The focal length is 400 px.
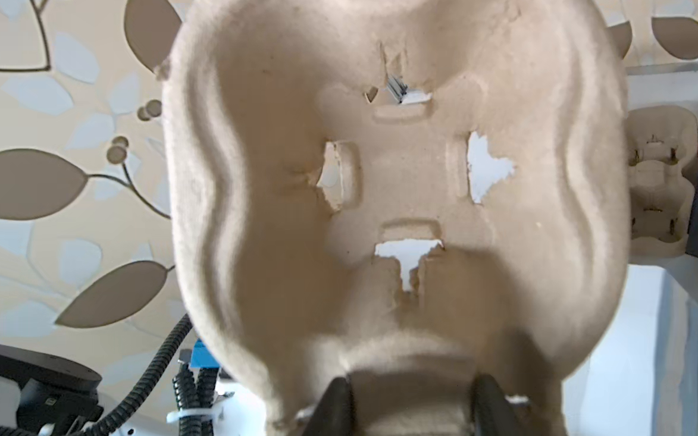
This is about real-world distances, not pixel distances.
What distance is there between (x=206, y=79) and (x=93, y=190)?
695mm

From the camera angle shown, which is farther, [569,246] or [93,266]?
[93,266]

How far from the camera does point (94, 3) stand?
64.3cm

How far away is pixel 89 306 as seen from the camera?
72.4 cm

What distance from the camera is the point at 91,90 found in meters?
0.665

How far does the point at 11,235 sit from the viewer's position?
645 mm

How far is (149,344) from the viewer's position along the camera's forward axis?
0.792 m

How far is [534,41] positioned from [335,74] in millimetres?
56

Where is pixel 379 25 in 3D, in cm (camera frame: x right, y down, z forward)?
(0.8, -4.5, 9.5)

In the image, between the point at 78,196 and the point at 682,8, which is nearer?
the point at 682,8

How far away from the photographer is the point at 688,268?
44.7 centimetres

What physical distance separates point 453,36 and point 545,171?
1.60 inches

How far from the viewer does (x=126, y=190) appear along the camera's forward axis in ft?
2.367

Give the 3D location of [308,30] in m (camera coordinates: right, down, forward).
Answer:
(-0.010, -0.045, 0.101)

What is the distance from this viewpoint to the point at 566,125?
8.8cm

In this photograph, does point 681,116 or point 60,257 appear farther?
point 60,257

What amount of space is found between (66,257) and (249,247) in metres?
0.703
